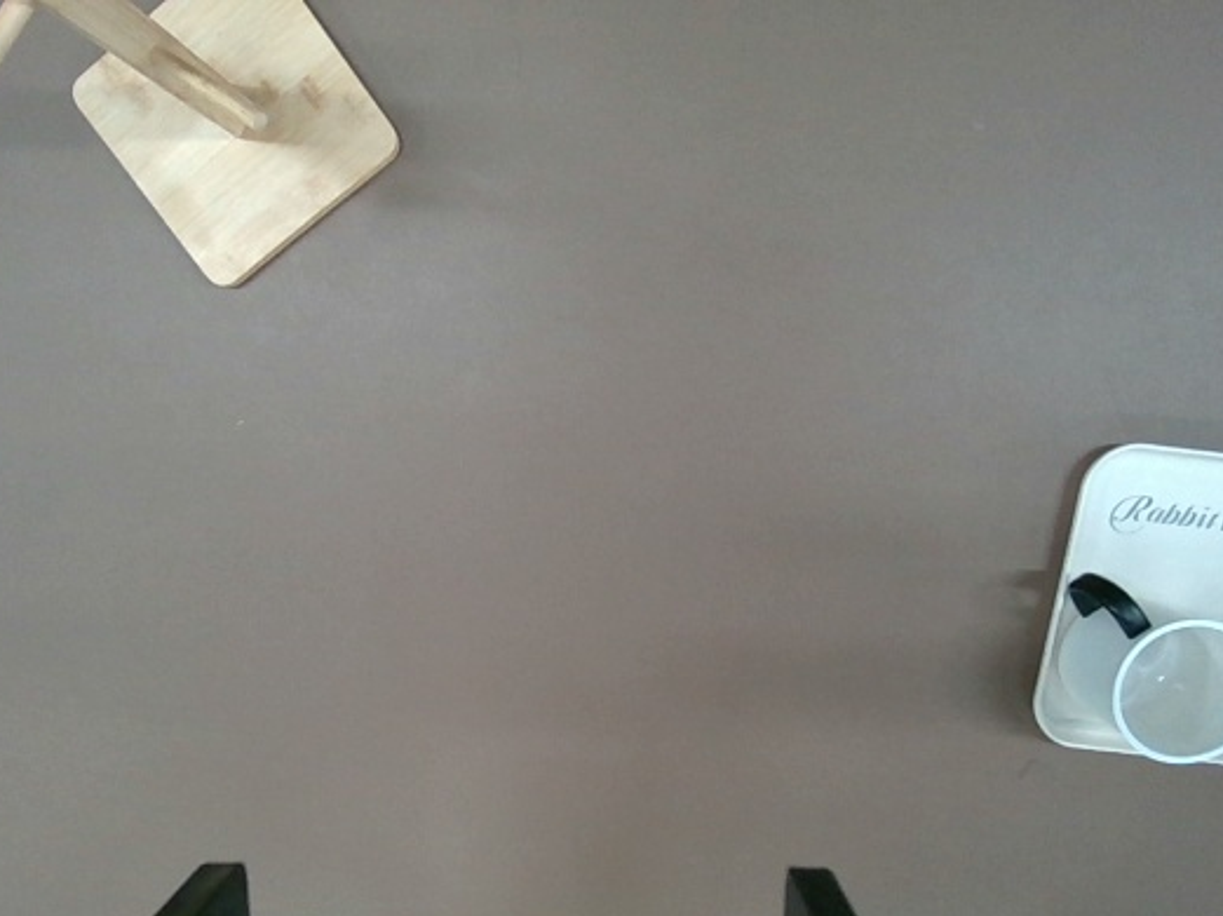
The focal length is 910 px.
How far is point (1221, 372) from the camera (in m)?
0.614
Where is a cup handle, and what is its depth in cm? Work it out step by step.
Pixel: (1095, 593)
Edge pixels: (1069, 585), (1150, 623)
Size in the image = √((1150 - 1069)² + (623 - 585)²) = 89 px
Actual size ≈ 5.6 cm
Depth = focal length · actual size / size in the image = 910 · 5.6 / 89 = 57.3 cm
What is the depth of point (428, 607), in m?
0.665
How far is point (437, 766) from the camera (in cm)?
68.9
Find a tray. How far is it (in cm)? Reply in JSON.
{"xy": [1205, 534], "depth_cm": 63.3}
